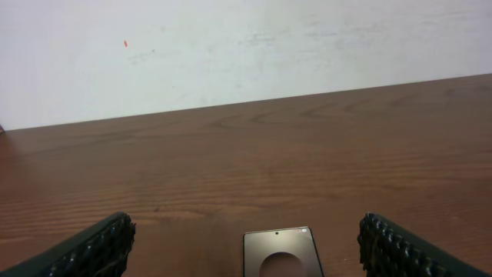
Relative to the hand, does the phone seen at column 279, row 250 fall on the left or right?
right
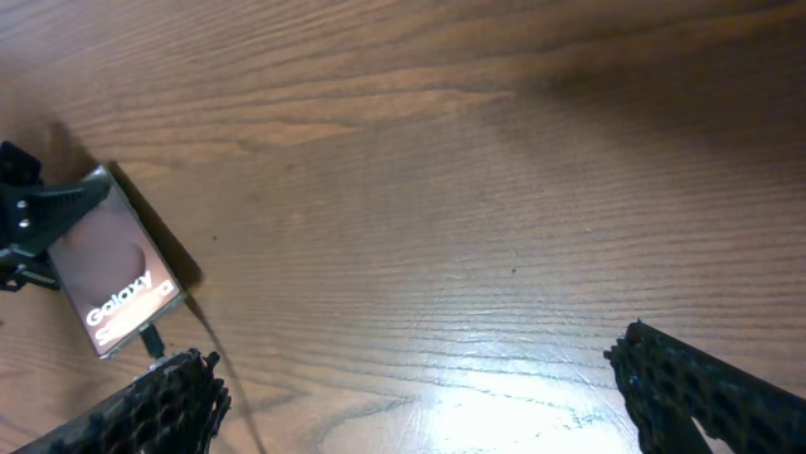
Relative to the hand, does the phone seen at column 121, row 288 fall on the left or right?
left
